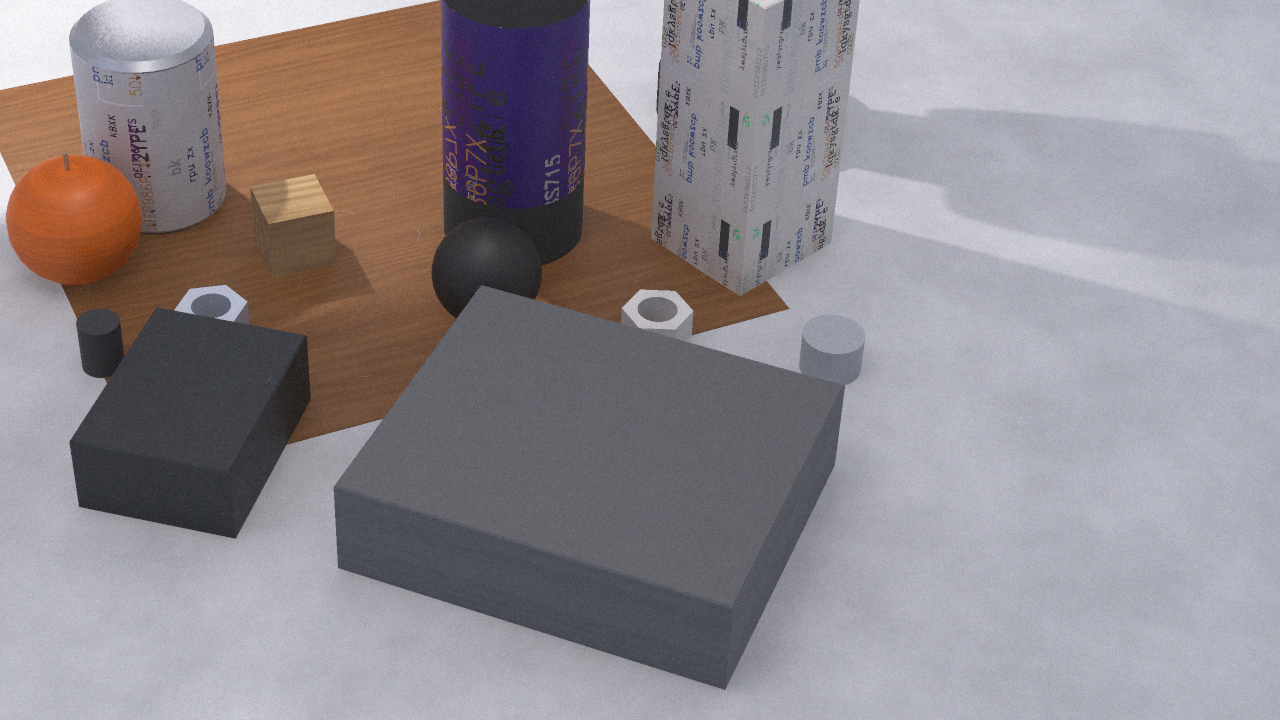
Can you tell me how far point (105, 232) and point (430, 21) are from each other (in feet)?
1.06

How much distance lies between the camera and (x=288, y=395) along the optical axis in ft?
3.72

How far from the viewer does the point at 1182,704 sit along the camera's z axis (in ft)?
3.41

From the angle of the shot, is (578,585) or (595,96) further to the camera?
(595,96)

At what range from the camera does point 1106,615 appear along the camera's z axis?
1.08 meters

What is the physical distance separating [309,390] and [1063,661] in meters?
0.39

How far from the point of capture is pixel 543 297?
4.080ft

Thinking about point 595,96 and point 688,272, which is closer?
point 688,272

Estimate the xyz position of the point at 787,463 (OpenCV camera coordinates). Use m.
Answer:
(0.067, 0.047, 1.073)

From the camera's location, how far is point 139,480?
1084 mm

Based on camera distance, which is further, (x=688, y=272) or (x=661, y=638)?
(x=688, y=272)

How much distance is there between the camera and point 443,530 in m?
1.04

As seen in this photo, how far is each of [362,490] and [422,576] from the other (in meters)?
0.05

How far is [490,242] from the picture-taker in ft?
3.90

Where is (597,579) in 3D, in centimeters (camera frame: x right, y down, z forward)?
(-1.8, 9.5, 102.1)

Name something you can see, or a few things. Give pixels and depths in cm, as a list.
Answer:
- cylinder (832,349): 118.7 cm
- block (293,225): 123.1 cm

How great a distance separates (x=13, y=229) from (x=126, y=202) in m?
0.06

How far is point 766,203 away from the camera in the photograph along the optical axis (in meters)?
1.22
